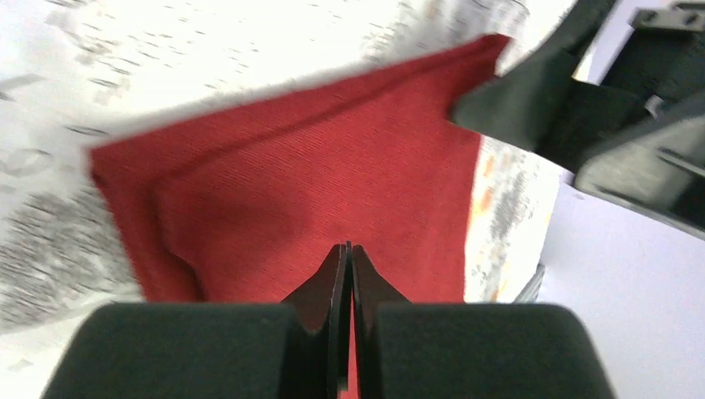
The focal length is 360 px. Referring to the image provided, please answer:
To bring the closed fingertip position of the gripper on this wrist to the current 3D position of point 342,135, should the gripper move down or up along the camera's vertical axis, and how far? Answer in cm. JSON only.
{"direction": "up", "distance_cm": 4.9}

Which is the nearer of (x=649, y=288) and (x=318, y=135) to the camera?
(x=318, y=135)

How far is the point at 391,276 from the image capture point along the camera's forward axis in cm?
24.5

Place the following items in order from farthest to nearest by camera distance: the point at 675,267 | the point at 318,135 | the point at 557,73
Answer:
the point at 675,267, the point at 557,73, the point at 318,135

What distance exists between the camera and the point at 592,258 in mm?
671

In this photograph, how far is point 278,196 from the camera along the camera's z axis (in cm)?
14.6

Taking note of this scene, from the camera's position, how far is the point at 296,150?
0.146 metres

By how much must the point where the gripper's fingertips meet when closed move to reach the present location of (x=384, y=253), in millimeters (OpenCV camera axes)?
(21, 13, 78)

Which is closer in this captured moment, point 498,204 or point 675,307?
point 498,204

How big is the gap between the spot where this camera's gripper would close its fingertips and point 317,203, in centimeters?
2.9

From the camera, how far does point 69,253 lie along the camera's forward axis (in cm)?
10.2

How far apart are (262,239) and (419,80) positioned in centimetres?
11.9

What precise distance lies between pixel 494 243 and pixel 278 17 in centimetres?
36.3

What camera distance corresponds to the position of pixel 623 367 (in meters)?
0.701

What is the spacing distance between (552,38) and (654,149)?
0.107m

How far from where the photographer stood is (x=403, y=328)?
0.033 metres

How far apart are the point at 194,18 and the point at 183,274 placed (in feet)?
0.277

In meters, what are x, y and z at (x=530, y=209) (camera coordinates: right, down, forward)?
(0.251, 0.009, 0.505)

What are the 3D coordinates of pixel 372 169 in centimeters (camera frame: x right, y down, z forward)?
(0.9, -1.8, 18.9)

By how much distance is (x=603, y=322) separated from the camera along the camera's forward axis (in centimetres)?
69.7

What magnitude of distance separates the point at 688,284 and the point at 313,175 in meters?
0.729

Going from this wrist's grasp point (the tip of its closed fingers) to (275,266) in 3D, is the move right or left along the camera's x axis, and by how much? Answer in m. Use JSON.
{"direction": "left", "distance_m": 0.032}

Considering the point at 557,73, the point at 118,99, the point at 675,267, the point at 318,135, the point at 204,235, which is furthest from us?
the point at 675,267

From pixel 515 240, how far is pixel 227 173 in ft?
1.510

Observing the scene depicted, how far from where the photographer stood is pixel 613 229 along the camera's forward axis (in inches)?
24.87

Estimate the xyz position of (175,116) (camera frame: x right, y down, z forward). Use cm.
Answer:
(-5.7, -2.8, 11.3)

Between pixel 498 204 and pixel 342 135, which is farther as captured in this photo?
pixel 498 204
